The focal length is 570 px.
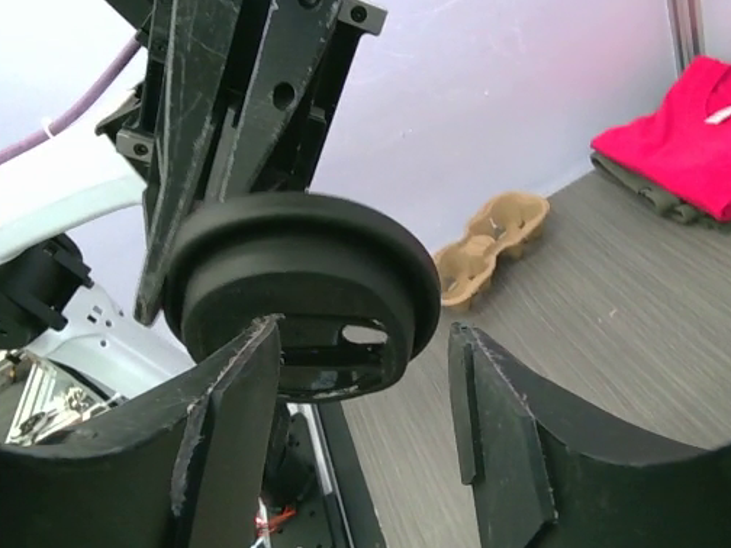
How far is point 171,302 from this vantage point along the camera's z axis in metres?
0.17

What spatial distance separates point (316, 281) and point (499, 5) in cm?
69.6

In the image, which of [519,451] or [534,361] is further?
[534,361]

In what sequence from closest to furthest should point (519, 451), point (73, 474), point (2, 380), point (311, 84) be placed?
1. point (73, 474)
2. point (519, 451)
3. point (311, 84)
4. point (2, 380)

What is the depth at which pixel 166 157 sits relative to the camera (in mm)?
176

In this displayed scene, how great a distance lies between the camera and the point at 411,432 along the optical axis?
2.123 ft

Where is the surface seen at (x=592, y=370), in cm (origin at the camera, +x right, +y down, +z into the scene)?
(24.0, 10.2, 59.5)

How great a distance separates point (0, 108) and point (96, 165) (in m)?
0.41

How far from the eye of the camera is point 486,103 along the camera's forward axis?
2.600 feet

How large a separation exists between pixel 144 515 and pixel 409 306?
0.12 metres

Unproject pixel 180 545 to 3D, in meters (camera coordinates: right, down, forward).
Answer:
(-0.024, 0.035, 0.073)

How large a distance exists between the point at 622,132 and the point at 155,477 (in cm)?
82.2

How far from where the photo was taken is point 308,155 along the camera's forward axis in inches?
8.93

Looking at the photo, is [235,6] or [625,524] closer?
[625,524]

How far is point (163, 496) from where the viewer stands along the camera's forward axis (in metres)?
0.07

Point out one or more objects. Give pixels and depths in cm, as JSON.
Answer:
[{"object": "beige pulp cup carrier", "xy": [489, 245], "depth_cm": 73.0}, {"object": "red cloth", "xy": [721, 135], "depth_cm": 67.3}]

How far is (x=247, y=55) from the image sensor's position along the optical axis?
0.19m

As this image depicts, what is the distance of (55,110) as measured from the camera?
66.0 cm
